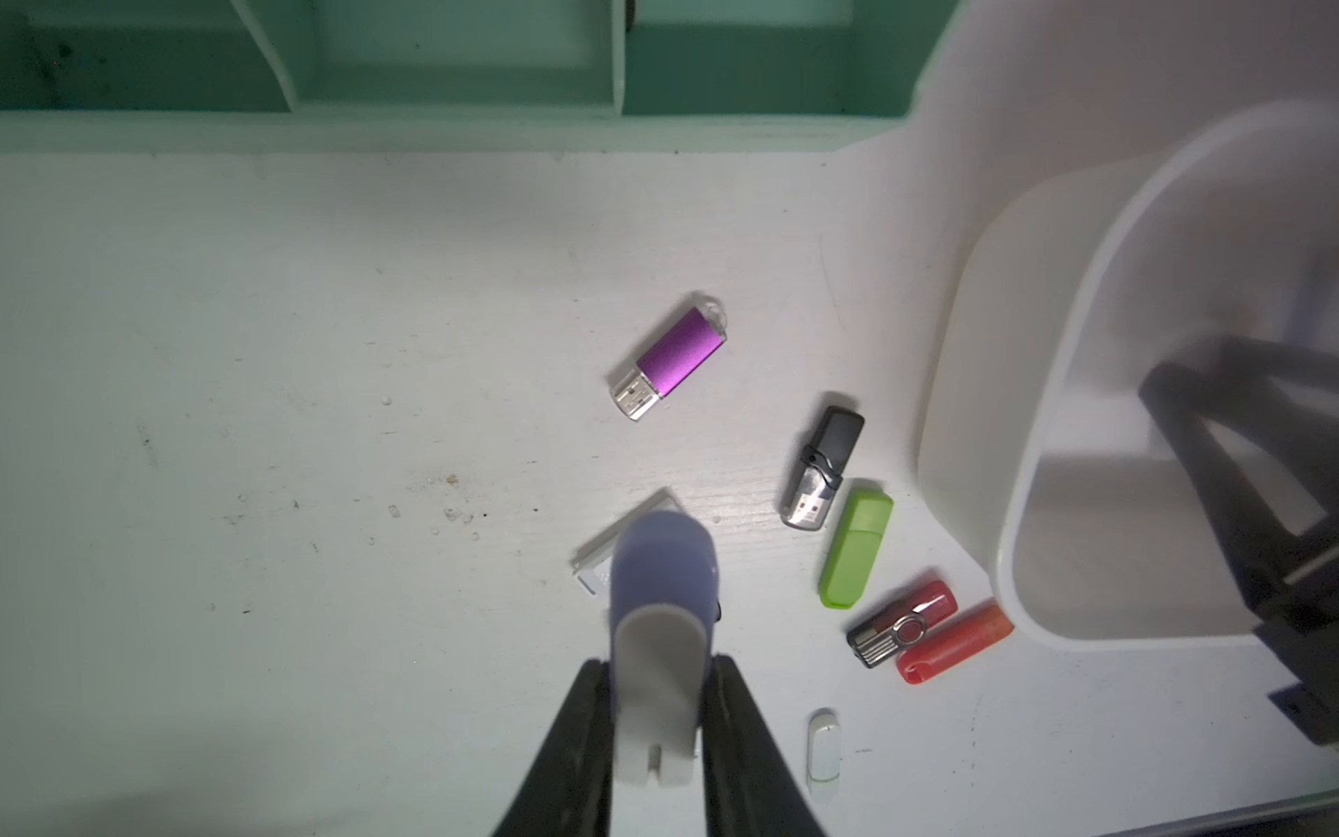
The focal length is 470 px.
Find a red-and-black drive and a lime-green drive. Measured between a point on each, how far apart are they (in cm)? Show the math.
Red-and-black drive: at (934, 605), depth ≈ 23.2 cm
Lime-green drive: at (856, 544), depth ≈ 21.5 cm
Gap across the image ≈ 5.6 cm
Depth gap = 23.2 − 21.5 = 1.7 cm
Distance = √(gap across the image² + depth gap²) = √(5.6² + 1.7²) = 5.9 cm
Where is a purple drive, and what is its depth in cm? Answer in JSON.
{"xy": [677, 356], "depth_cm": 17.9}
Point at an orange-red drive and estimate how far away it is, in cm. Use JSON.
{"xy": [955, 640], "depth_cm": 24.3}
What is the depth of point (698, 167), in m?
0.17
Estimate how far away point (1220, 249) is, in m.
0.20
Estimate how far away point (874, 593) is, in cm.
23.6
